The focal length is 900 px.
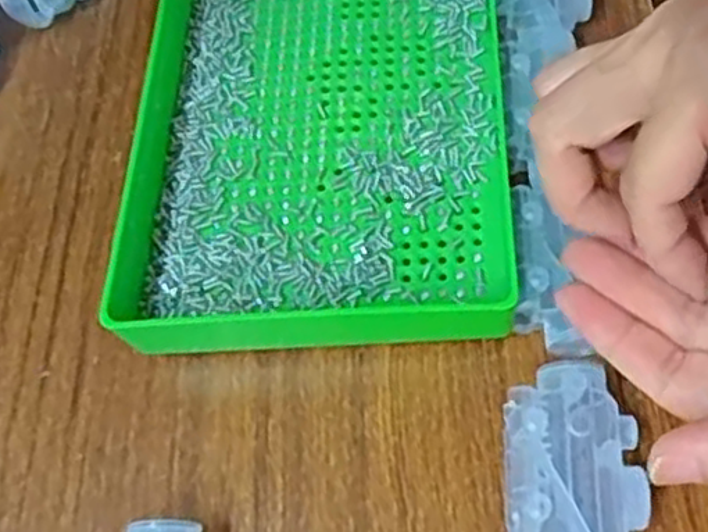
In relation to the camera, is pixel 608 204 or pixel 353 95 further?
pixel 353 95

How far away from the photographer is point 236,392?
356 millimetres

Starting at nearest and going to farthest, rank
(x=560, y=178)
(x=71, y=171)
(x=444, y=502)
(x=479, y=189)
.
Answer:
(x=560, y=178) < (x=444, y=502) < (x=479, y=189) < (x=71, y=171)

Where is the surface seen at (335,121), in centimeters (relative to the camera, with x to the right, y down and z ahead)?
(-0.7, -6.3, 38.4)

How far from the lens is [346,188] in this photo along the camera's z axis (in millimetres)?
368

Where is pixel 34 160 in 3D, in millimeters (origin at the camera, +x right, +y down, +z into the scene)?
(-140, -49, 413)

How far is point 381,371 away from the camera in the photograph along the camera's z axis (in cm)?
34.8

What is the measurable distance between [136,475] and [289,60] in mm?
182

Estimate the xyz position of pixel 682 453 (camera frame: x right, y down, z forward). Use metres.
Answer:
(0.086, 0.049, 0.233)

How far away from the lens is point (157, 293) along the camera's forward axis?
35.8 cm

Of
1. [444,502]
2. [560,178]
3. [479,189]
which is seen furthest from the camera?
[479,189]

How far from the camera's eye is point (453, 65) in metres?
0.39

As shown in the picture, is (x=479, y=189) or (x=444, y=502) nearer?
(x=444, y=502)

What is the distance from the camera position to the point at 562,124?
25.5 cm

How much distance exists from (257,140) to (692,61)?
0.21 meters

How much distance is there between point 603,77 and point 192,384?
198mm

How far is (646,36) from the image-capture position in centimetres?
24.4

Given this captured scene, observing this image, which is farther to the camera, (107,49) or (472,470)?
(107,49)

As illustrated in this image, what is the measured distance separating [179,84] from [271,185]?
0.230 ft

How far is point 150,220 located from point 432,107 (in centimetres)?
12.4

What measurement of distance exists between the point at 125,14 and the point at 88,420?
0.20m

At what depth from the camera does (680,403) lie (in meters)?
0.26

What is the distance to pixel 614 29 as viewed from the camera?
0.40 meters
